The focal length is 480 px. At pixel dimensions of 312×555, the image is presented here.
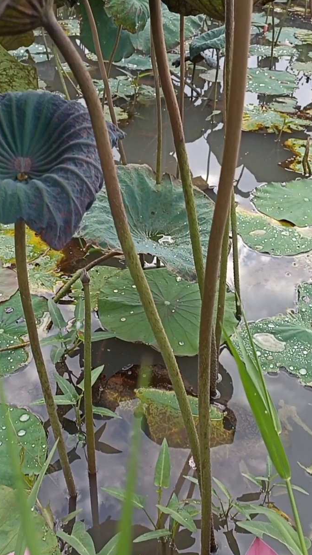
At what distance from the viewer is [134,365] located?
3.42 feet

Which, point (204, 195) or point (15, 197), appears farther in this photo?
point (204, 195)

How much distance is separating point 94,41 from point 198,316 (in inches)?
25.4

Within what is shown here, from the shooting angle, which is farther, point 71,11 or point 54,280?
point 71,11

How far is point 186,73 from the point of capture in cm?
264

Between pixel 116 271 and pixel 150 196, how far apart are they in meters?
0.30

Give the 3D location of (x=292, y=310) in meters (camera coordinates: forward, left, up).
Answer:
(1.16, -0.33, -0.08)

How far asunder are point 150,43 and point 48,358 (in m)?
1.08

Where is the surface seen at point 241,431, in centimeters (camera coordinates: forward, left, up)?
(91, -16, -29)

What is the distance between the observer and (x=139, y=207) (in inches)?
39.0

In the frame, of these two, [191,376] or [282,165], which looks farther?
[282,165]

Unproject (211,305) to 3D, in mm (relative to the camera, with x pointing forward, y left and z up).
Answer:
(452, -52, -27)

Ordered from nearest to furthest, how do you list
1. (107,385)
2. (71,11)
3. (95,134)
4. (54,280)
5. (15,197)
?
(95,134)
(15,197)
(107,385)
(54,280)
(71,11)

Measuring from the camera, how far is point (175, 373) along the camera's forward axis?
0.55m

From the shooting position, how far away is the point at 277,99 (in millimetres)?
2372

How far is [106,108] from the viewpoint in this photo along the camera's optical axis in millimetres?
2178

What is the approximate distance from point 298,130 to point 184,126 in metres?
0.51

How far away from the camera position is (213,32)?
1801 millimetres

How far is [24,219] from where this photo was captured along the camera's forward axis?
483 millimetres

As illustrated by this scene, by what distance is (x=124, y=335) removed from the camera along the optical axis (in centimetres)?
100

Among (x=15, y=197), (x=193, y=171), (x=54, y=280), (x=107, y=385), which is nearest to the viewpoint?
(x=15, y=197)

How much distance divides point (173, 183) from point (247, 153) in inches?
40.9

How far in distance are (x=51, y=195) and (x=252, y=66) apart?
2.79 metres
